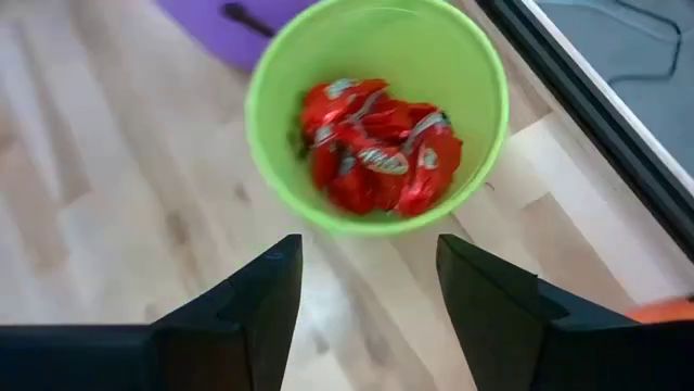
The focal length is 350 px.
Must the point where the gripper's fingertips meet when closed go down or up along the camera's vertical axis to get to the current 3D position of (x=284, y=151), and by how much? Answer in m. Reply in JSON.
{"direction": "up", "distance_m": 0.048}

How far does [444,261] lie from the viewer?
0.341 feet

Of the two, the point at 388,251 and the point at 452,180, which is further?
the point at 388,251

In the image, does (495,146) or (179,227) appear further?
(179,227)

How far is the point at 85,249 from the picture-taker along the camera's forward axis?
1.078 feet

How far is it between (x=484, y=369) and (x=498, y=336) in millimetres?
12

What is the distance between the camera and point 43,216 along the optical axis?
13.44 inches

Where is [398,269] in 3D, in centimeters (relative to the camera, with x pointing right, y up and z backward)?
(4.4, -6.2, -29.1)

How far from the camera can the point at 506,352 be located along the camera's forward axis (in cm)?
7.3

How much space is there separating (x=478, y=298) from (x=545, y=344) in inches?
0.88

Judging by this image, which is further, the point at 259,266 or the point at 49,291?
the point at 49,291

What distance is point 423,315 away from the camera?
281 millimetres

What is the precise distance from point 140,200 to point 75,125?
0.377 feet

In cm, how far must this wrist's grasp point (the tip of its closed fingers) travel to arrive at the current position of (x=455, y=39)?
16.3

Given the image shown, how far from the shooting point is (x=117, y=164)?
34.2cm

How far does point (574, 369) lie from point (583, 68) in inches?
13.06

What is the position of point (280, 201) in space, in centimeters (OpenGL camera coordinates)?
(-5.8, -0.6, -31.4)

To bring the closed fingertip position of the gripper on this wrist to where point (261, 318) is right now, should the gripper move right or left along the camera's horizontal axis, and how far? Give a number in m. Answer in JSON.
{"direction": "left", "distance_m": 0.026}

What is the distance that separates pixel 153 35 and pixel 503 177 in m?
0.37

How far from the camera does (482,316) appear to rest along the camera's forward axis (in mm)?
82

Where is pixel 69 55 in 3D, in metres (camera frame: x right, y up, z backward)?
(-0.296, 0.148, -0.376)

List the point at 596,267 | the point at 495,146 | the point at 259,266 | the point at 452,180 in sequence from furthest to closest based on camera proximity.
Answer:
the point at 596,267
the point at 452,180
the point at 495,146
the point at 259,266

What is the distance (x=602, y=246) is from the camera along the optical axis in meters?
0.27

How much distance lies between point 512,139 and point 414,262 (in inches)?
5.23

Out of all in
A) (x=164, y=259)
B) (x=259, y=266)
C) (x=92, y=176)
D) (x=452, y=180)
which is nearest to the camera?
(x=259, y=266)

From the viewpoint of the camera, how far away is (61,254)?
331 mm

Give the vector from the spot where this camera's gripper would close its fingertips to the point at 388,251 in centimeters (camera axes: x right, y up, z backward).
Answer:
(2.5, -2.9, -18.5)
